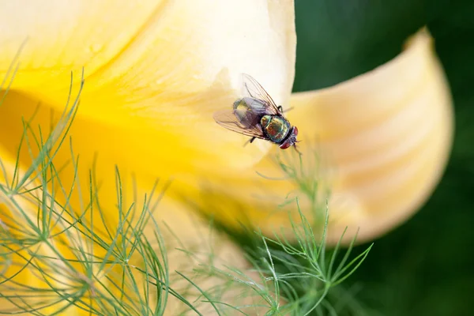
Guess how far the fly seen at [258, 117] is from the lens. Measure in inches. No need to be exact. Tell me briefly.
About 4 inches.

